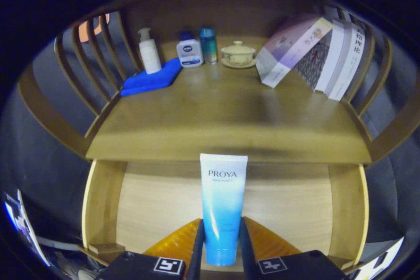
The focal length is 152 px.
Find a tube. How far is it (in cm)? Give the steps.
Position in the image: (223, 209)
Endpoints: (202, 210), (242, 211)
Span in pixels = √((242 - 202)² + (211 - 210)²) = 40 px
Physical span ≈ 3.3 cm
Distance from the camera = focal length · physical span / span in pixels = 152 · 3.3 / 40 = 12.5 cm
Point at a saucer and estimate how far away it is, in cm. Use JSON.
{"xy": [238, 66], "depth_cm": 29.7}
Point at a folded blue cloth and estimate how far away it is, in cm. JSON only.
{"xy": [151, 79], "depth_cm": 27.0}
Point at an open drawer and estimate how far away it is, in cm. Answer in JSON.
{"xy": [104, 200], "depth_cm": 22.7}
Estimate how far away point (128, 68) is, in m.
0.277
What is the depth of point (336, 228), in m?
0.210
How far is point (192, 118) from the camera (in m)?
0.229
